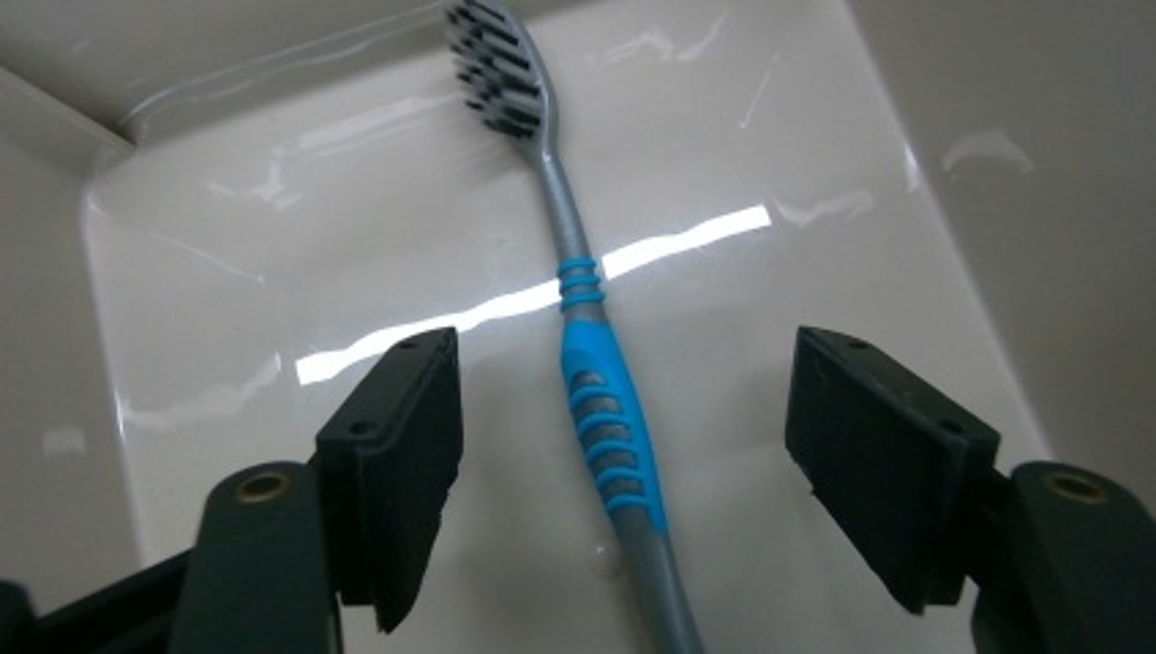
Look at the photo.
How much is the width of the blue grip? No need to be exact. Around 0.01 m, I'd say.
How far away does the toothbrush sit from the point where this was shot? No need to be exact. I'd say 0.12 m.
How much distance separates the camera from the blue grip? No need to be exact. It's roughly 0.10 m from the lens.
